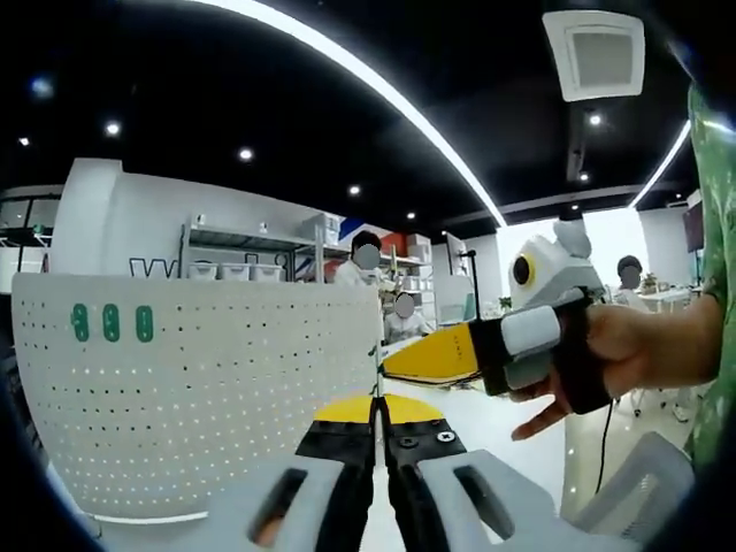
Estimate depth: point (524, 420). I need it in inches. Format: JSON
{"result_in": 17.7}
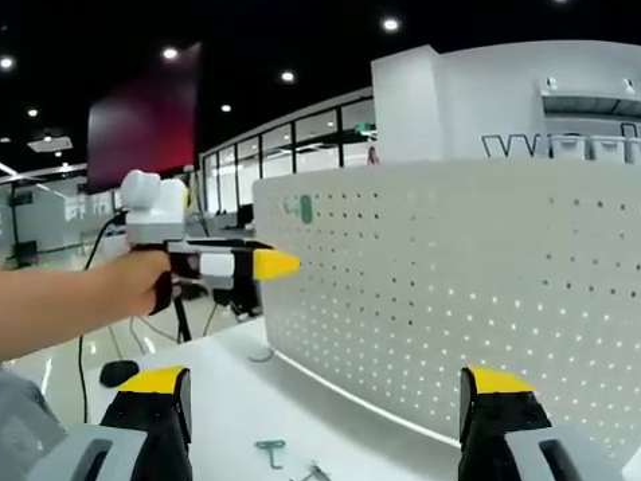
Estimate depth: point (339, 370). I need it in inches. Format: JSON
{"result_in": 17.4}
